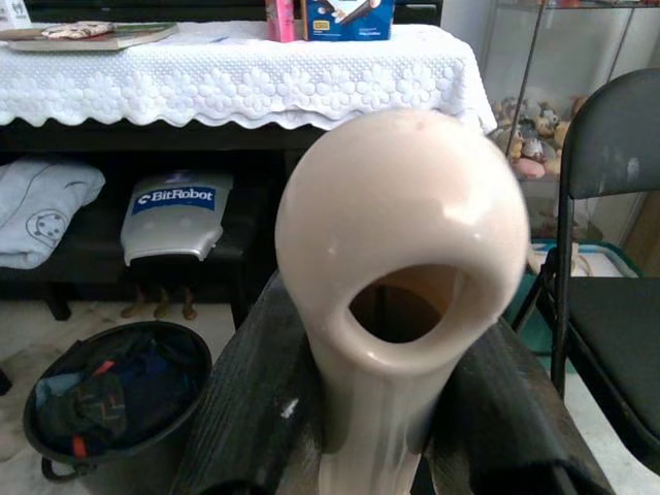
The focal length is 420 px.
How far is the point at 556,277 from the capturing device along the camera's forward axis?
650 millimetres

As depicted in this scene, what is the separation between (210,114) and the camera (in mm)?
650

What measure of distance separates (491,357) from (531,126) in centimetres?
123.8

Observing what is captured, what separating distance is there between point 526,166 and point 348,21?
2.211 feet

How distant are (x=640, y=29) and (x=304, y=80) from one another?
39.84 inches

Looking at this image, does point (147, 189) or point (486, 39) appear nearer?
point (147, 189)

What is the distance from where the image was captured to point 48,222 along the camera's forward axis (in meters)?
0.729

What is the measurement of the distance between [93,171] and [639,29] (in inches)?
53.61

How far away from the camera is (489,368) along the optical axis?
6.2 cm

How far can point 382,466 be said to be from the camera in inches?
3.00

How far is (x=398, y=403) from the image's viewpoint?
0.061 m

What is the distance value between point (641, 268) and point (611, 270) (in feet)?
0.910

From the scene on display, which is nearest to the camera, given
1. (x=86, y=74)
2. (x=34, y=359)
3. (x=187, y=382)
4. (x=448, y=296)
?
(x=448, y=296)

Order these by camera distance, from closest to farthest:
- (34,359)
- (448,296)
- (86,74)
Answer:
1. (448,296)
2. (86,74)
3. (34,359)

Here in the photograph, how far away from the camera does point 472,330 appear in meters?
0.056

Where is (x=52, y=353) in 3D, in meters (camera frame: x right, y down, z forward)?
(-0.732, 0.276, 1.089)

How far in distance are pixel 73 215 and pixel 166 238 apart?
0.239 meters

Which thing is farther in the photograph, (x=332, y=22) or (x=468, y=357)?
(x=332, y=22)

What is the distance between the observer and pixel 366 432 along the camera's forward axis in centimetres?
6.7

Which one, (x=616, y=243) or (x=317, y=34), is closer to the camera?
(x=317, y=34)

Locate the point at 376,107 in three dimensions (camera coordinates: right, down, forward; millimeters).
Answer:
(67, -213, 639)

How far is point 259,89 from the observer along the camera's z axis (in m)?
0.631

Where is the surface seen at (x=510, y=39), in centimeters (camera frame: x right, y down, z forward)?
(41.1, -47.8, 95.9)
